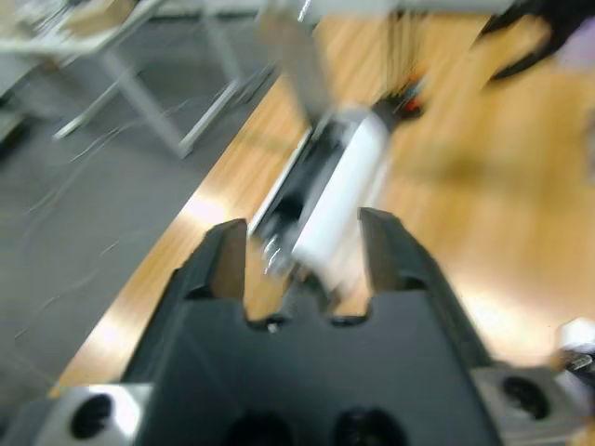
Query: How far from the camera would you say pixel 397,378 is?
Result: 1.8 inches
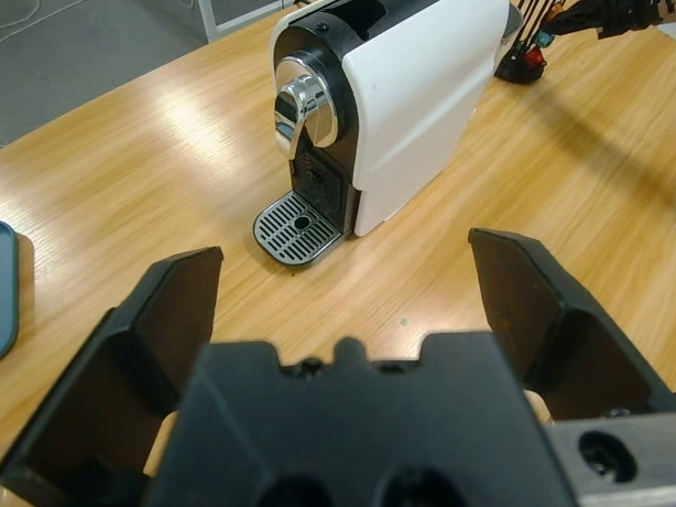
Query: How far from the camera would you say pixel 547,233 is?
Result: 16.4 inches
